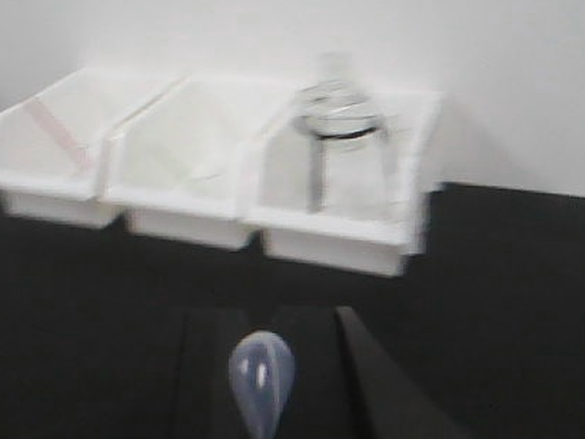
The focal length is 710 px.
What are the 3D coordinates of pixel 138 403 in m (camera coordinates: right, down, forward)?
(-0.021, 0.025, 0.095)

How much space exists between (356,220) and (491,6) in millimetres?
273

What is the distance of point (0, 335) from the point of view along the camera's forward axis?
24.71 inches

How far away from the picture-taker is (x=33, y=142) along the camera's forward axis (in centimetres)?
82.3

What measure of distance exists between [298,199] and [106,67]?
378 millimetres

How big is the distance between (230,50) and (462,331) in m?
0.44

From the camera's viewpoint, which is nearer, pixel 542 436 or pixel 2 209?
pixel 542 436

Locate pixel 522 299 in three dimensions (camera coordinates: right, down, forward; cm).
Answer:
(20.1, 7.0, 63.9)

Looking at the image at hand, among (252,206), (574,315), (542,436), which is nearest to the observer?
(542,436)

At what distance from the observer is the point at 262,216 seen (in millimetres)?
665

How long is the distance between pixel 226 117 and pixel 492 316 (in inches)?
16.40

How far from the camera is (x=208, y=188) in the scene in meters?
0.73

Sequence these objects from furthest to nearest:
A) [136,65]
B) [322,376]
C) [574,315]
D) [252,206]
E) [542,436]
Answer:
1. [136,65]
2. [252,206]
3. [574,315]
4. [542,436]
5. [322,376]

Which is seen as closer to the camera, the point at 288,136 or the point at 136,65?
the point at 288,136

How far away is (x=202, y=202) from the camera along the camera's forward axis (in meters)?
0.69

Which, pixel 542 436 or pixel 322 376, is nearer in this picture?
pixel 322 376

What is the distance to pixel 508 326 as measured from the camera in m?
0.61

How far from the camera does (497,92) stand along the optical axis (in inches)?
29.92

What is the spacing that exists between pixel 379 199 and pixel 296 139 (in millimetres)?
102

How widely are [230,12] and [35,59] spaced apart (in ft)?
1.02

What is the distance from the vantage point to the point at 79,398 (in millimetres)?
557

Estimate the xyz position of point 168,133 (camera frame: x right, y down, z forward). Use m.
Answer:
(-0.143, -0.099, 0.801)

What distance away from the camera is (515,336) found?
0.60 meters
